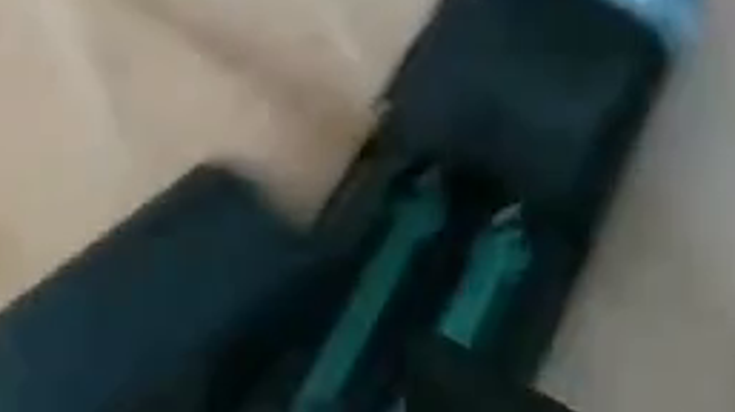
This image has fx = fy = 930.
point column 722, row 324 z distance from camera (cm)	16.0
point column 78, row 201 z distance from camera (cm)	16.8
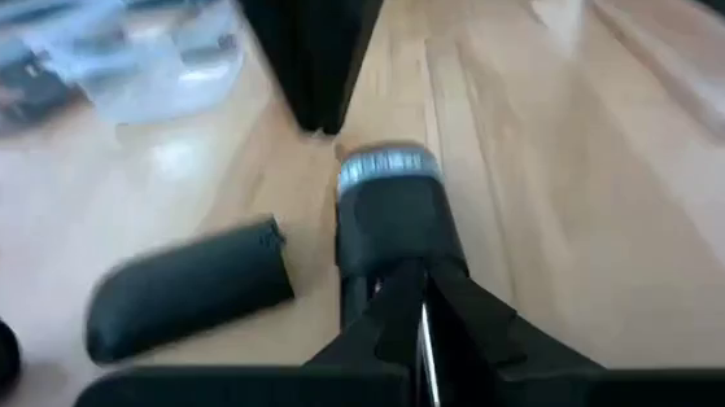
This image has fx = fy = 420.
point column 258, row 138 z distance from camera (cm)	23.8
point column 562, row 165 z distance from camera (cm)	18.7
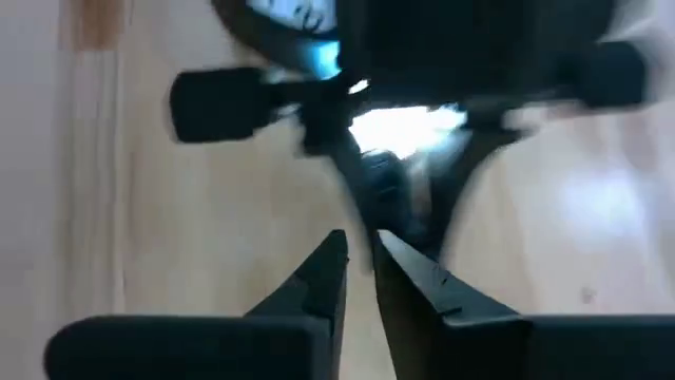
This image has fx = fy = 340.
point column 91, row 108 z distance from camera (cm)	24.3
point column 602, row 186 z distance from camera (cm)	26.9
